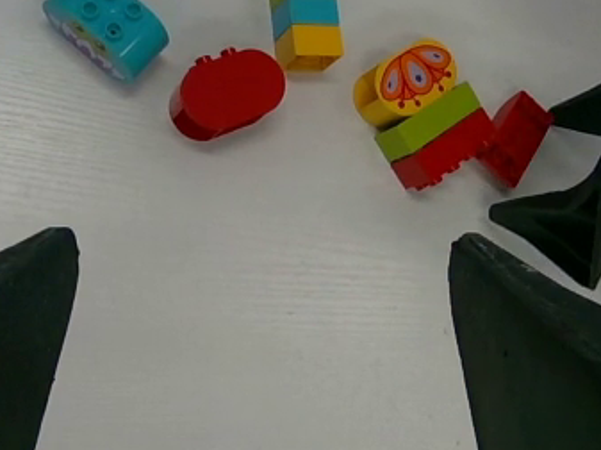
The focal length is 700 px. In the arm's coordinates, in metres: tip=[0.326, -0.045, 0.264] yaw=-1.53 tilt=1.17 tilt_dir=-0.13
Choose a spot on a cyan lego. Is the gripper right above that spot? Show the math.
Cyan lego: at (95, 11)
Going straight down, the gripper lands at: (102, 305)
Offset right in the image ≈ -0.019 m
Offset up in the image ≈ 0.146 m
Image right, in the arm's axes = (cos(yaw), sin(yaw)) = (cos(-1.53), sin(-1.53)) = (0.041, -0.999)
Image up, in the arm's axes = (-sin(yaw), cos(yaw)) = (0.999, 0.041)
Move = offset right × image right + offset up × image up = -0.019 × (0.041, -0.999) + 0.146 × (0.999, 0.041) = (0.145, 0.025) m
Target = tip + move = (0.326, -0.045) + (0.145, 0.025) = (0.471, -0.020) m
Distance to move = √(0.145² + 0.025²) = 0.147 m
Lined up (within 0.02 m)? 0.147 ≥ 0.02, so no
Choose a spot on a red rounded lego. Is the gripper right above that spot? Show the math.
Red rounded lego: at (229, 91)
Going straight down, the gripper lands at: (102, 305)
Offset right in the image ≈ 0.057 m
Offset up in the image ≈ 0.115 m
Image right, in the arm's axes = (cos(yaw), sin(yaw)) = (cos(-1.53), sin(-1.53)) = (0.041, -0.999)
Image up, in the arm's axes = (-sin(yaw), cos(yaw)) = (0.999, 0.041)
Move = offset right × image right + offset up × image up = 0.057 × (0.041, -0.999) + 0.115 × (0.999, 0.041) = (0.117, -0.052) m
Target = tip + move = (0.326, -0.045) + (0.117, -0.052) = (0.443, -0.097) m
Distance to move = √(0.117² + (-0.052)²) = 0.128 m
Lined up (within 0.02 m)? 0.128 ≥ 0.02, so no
